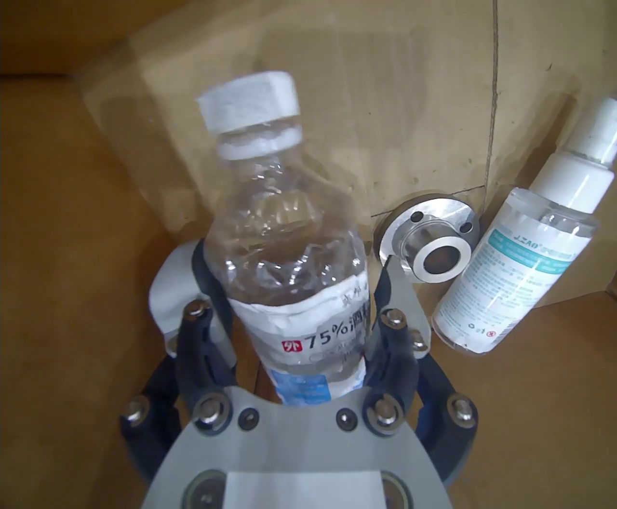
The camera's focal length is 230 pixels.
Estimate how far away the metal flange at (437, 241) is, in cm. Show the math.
Real size ≈ 4.8 cm
Endpoints: (390, 213), (468, 260)
Size in the image = √((468 - 390)² + (260 - 213)²) = 91 px
Depth = focal length × real size / size in the image = 230 × 4.8 / 91 = 12.1 cm
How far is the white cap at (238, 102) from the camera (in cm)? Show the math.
Real size ≈ 3.1 cm
Endpoints: (201, 112), (295, 89)
Size in the image = √((295 - 201)² + (112 - 89)²) = 97 px
Depth = focal length × real size / size in the image = 230 × 3.1 / 97 = 7.4 cm
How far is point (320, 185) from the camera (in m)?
0.085
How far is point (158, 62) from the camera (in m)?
0.090
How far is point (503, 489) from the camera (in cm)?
9.6
